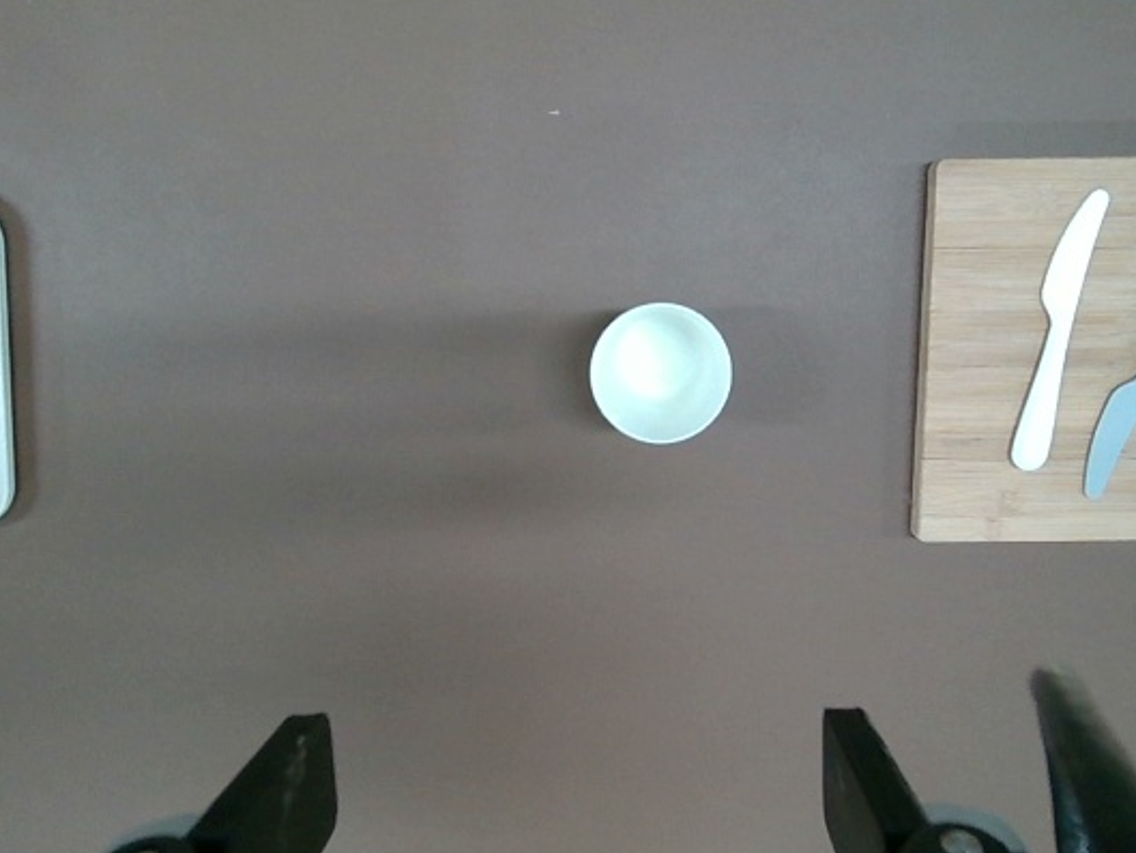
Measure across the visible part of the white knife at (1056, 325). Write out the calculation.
Real size ~ 16.8 cm
Endpoints: (1022, 467), (1087, 197)
Size in pixels = sqrt((1087 - 1022)**2 + (467 - 197)**2) = 278 px
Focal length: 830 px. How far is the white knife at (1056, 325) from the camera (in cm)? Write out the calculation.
Distance = focal length * real size / size in pixels = 830 * 16.8 / 278 = 50.2 cm
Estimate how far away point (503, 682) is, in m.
0.567
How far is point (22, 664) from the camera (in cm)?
56.7
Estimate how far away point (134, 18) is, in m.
0.493
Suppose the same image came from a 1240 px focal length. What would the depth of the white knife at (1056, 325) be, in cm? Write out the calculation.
Distance = focal length * real size / size in pixels = 1240 * 16.8 / 278 = 74.9 cm
